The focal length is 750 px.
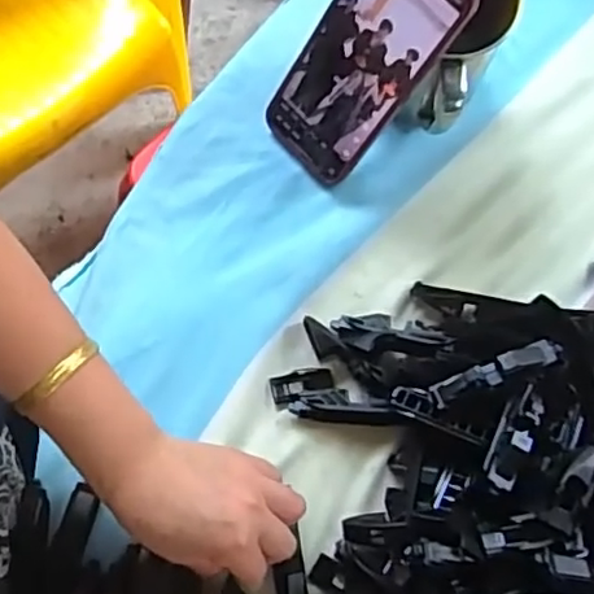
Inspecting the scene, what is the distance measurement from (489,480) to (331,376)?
0.122m

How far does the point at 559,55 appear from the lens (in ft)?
1.977

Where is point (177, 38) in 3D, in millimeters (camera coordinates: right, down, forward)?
(-181, -387, 1127)

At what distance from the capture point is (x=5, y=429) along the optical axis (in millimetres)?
478

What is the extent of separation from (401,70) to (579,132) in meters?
0.172

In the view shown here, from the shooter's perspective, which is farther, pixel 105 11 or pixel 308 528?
pixel 105 11

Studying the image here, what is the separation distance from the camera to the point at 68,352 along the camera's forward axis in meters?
0.390

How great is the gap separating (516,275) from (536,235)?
35mm

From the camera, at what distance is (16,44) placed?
1.098 m

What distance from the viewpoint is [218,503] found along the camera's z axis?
1.325ft

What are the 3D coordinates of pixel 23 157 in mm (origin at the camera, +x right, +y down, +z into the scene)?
(-380, -194, 1025)

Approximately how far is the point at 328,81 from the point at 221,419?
240 mm

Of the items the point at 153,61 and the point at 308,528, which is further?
the point at 153,61

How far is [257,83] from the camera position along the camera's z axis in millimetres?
575

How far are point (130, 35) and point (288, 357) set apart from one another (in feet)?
2.425

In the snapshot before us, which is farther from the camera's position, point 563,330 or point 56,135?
point 56,135

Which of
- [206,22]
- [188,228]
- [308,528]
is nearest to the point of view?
[308,528]

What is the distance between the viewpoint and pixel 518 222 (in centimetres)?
55.6

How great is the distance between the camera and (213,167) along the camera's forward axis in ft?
1.804

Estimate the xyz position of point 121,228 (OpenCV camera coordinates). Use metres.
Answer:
(-0.126, -0.049, 0.533)

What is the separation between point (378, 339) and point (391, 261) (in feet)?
0.220

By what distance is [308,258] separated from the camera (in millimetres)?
529

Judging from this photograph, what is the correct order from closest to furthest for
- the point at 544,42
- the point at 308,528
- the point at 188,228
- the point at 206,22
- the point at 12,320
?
1. the point at 12,320
2. the point at 308,528
3. the point at 188,228
4. the point at 544,42
5. the point at 206,22
